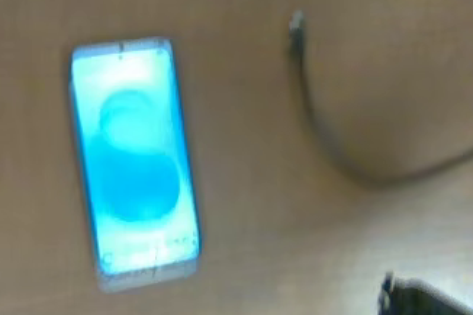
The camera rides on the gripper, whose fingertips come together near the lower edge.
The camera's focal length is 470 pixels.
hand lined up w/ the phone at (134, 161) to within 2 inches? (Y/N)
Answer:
N.
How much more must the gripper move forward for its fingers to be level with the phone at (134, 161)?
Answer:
23.1 centimetres.
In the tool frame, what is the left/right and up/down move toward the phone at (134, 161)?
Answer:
Left by 3.7 centimetres; down by 9.5 centimetres.
